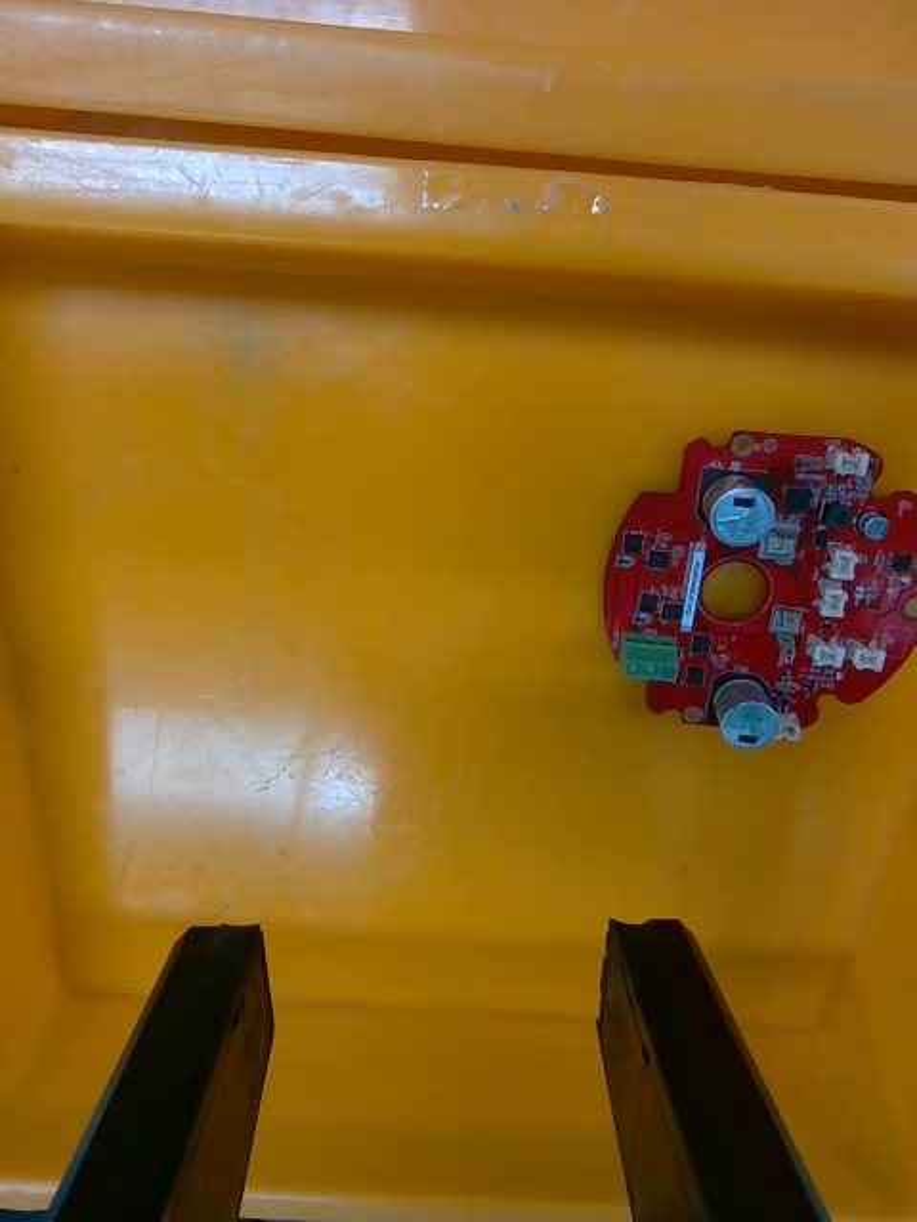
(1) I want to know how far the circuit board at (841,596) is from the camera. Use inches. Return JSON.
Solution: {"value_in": 8.3}
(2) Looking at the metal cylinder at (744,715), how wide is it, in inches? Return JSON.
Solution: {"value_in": 0.6}
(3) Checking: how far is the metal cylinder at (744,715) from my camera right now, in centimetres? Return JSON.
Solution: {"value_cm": 21.8}
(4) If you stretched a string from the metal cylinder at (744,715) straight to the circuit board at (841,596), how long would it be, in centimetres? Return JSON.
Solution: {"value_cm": 4.3}
